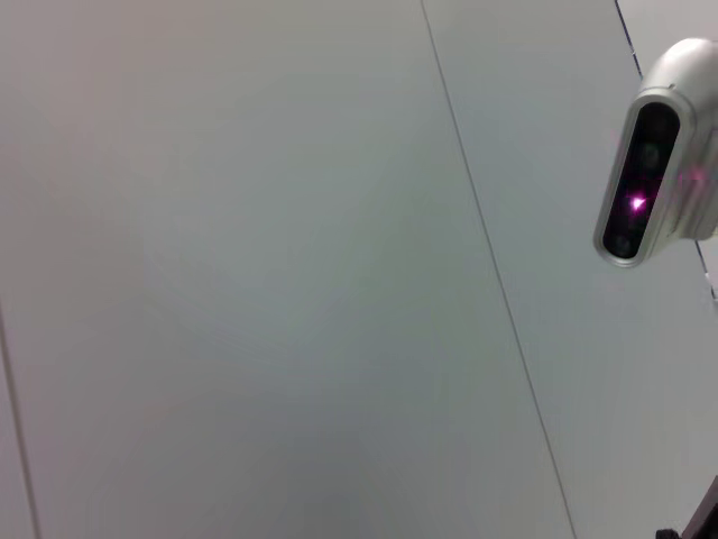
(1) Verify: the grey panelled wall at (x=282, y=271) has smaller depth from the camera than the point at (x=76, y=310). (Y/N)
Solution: N.
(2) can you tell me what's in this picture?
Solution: it's a mostly plain, pale grey panelled surface with thin seams, plus a silvery rounded device with a black front and a glowing pinkish-purple light on the right, and a bit of something dark in the bottom right corner.
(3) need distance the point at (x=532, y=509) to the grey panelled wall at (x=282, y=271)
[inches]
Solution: 10.4 inches.
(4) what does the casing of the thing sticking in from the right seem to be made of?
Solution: it looks like smooth metal or silvery painted plastic.
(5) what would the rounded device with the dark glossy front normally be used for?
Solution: it looks like a camera or depth sensor, so it'd be used for seeing what's around it.
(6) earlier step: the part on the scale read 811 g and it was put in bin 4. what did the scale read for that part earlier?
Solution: it read 811 g.
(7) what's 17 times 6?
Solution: 102
